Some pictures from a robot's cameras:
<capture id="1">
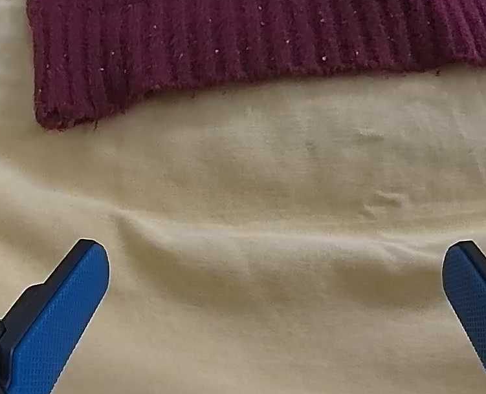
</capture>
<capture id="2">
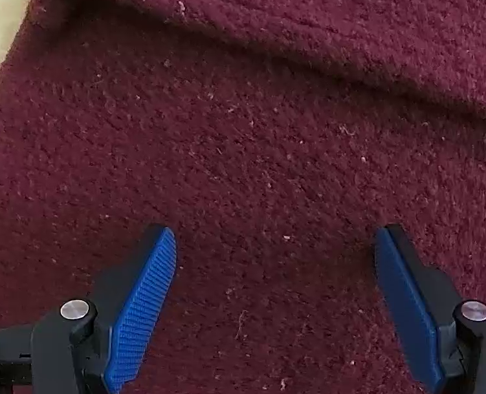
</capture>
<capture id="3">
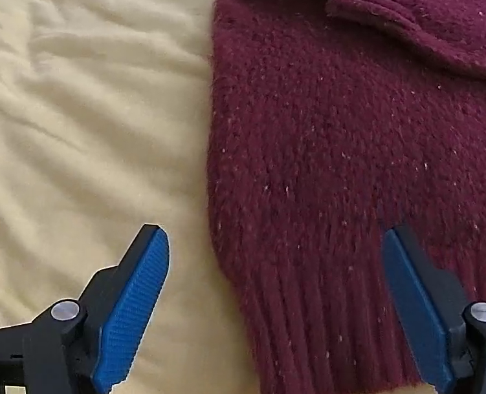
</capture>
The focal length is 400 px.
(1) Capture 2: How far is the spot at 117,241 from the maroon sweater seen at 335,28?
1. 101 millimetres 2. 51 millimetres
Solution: 1
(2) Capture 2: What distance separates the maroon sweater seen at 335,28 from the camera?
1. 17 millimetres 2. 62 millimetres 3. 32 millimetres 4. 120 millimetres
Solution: 4
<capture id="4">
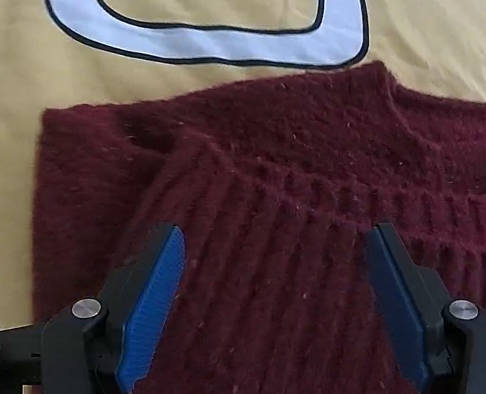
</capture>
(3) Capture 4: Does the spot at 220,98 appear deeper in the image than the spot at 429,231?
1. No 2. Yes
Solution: 2
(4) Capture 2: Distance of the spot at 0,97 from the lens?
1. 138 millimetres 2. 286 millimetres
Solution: 1
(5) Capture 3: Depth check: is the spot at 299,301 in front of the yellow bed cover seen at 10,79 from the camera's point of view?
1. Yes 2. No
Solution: 1
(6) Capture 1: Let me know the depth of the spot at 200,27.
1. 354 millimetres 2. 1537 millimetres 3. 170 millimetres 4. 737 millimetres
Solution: 3
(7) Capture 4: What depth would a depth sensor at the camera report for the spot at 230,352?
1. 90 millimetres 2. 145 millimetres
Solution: 2
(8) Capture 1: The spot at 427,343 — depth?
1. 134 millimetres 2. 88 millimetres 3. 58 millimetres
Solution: 1
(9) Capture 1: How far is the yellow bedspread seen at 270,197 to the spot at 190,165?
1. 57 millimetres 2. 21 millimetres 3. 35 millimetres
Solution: 3
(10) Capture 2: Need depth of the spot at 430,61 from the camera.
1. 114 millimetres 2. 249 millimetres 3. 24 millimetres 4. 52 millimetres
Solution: 1
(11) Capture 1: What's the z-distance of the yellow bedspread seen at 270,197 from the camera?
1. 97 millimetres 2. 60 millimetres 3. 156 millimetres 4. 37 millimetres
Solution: 3
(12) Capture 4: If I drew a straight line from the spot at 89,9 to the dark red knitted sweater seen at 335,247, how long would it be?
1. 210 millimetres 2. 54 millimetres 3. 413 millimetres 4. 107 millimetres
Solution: 1
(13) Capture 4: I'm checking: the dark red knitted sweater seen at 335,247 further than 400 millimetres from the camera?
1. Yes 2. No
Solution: 2
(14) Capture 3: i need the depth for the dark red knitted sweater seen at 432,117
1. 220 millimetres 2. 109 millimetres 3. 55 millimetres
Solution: 1
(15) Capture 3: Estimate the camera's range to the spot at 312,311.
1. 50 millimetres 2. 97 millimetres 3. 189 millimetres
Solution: 3
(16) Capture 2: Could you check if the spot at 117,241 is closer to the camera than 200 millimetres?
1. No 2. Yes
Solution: 2
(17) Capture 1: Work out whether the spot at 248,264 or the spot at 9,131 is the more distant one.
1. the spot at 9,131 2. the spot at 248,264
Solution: 1
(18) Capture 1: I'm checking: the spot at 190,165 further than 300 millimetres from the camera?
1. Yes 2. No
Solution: 2
